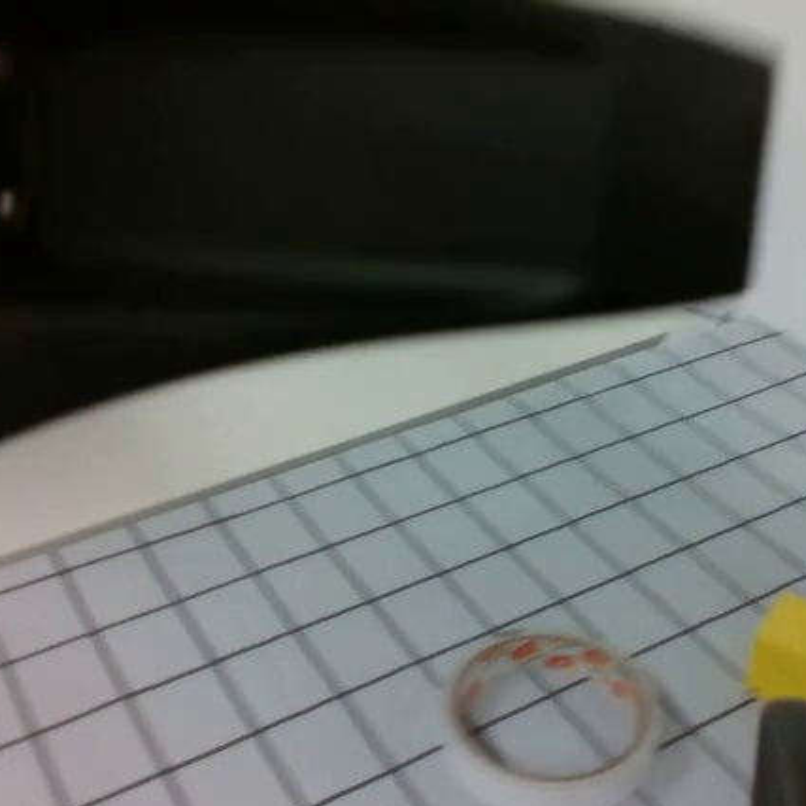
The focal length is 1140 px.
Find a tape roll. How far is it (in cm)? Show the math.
Location: (514, 791)
Edges: (448, 725), (661, 725)
Apparent size = 661 - 448 = 213 px
True size: about 8.7 cm
Distance from the camera = focal length * true size / apparent size = 1140 * 8.7 / 213 = 46.6 cm
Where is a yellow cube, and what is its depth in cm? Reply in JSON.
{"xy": [799, 650], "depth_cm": 48.0}
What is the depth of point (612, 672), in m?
0.501
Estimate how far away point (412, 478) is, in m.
0.625
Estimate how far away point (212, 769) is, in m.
0.467
